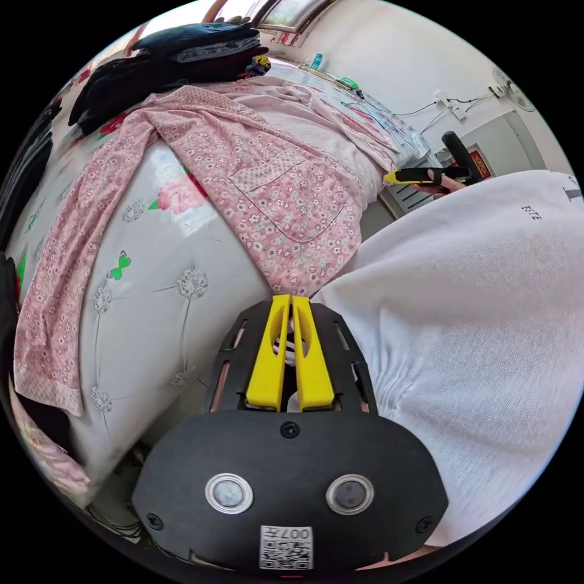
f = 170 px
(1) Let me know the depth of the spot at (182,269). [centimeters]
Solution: 16.7 cm
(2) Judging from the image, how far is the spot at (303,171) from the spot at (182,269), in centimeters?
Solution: 25.2 cm
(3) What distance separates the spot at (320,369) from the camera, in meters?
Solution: 0.073 m
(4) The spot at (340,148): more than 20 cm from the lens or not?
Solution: Yes
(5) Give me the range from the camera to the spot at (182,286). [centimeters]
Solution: 16.4 cm
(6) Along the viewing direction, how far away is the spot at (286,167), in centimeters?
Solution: 24.4 cm
